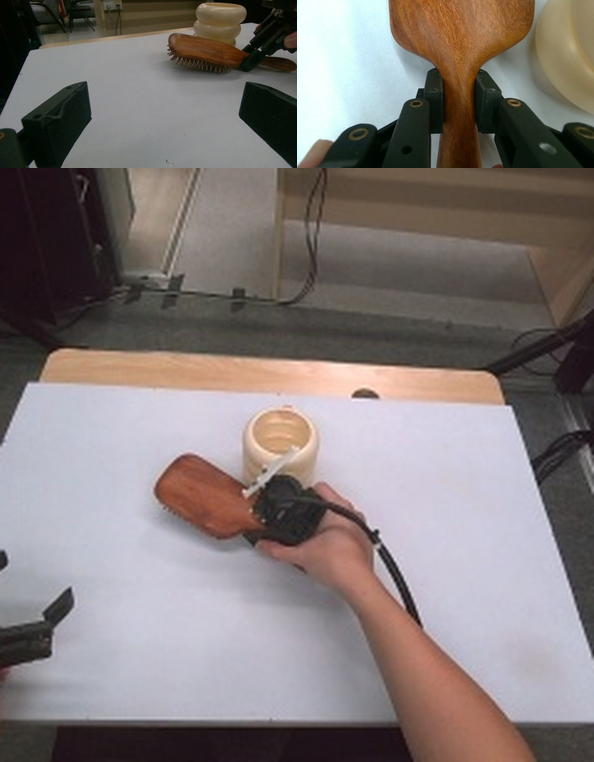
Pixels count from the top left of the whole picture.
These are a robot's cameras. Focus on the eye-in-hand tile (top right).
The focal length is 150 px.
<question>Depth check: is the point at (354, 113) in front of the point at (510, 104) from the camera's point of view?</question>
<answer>no</answer>
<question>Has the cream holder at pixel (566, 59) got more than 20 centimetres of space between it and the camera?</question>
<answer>no</answer>
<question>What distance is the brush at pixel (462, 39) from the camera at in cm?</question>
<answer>approximately 8.1 centimetres</answer>
